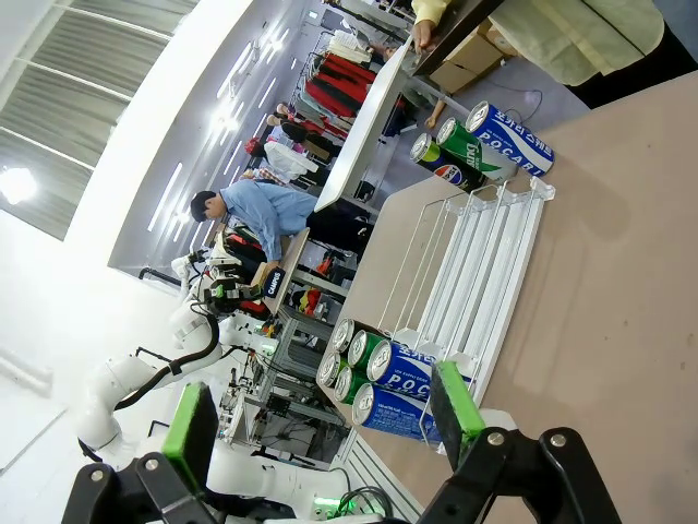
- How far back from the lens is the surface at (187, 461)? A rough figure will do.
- roughly 9 cm
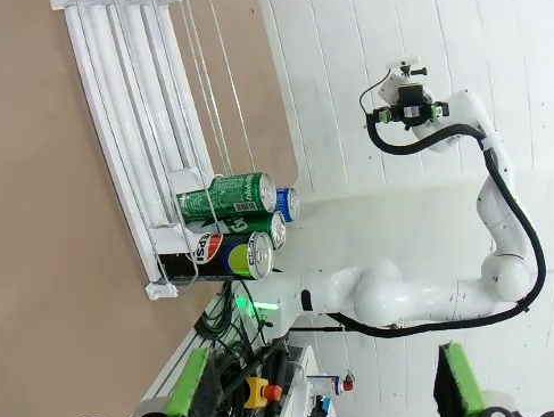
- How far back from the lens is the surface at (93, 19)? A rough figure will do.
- roughly 41 cm
